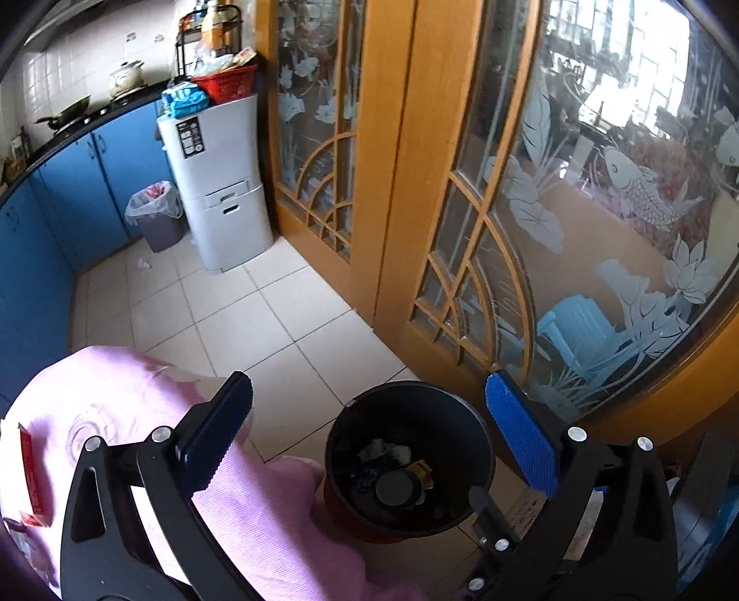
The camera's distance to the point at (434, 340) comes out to 0.715 m.
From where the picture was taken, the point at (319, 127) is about 0.687 m away.
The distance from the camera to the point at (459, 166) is 0.437 m.
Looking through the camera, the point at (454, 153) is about 0.418 m away.
